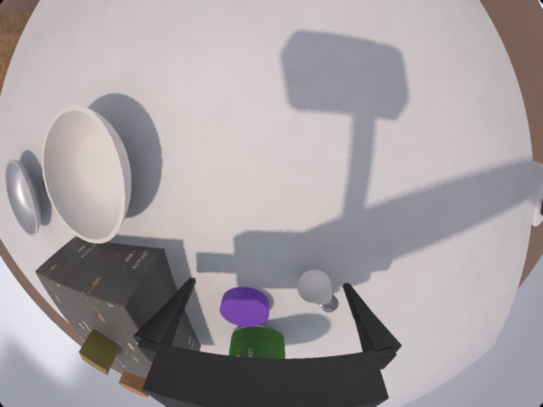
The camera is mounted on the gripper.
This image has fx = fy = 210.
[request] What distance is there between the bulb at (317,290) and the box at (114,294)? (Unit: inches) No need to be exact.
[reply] 5
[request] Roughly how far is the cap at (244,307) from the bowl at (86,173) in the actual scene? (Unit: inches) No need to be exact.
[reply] 6
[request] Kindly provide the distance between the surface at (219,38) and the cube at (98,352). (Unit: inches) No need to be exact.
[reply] 9
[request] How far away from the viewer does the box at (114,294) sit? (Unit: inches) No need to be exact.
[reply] 4
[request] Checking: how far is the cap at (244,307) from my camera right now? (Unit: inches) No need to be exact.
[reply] 6
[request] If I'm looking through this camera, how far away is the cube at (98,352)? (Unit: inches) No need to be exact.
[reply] 4
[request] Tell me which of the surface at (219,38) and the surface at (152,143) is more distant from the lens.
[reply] surface at (152,143)
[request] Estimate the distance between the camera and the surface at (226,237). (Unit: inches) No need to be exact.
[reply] 5
